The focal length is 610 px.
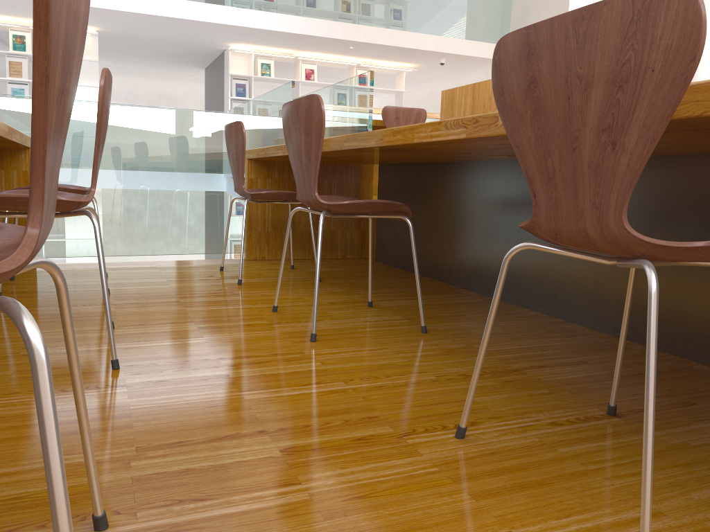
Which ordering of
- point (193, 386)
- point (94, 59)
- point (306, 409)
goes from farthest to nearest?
point (94, 59)
point (193, 386)
point (306, 409)

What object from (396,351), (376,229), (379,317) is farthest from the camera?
(376,229)

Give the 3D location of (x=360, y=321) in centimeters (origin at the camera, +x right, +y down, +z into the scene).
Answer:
(2, 18, 202)

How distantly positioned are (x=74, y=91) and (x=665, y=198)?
5.43 ft

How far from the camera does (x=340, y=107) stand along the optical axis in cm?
413

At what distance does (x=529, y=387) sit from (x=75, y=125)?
8.36 ft

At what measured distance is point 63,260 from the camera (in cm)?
860

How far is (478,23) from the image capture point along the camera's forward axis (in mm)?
9111

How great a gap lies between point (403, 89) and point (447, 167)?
7620 millimetres

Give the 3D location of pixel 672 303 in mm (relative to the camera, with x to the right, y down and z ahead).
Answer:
(893, 104, 1730)

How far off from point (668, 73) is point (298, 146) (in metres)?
1.27

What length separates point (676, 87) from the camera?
707 mm

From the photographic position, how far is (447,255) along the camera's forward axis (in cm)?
283

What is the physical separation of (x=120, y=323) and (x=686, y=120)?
1606 millimetres

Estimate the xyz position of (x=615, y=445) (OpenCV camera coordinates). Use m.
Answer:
(0.47, 0.32, 1.11)

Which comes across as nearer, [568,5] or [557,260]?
[557,260]

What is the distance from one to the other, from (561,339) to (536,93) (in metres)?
1.13

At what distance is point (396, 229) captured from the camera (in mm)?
3301

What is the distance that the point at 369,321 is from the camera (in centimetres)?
203

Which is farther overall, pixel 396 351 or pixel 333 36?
pixel 333 36

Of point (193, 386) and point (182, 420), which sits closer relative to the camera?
point (182, 420)

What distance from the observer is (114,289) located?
2436 millimetres

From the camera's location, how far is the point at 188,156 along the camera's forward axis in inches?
128
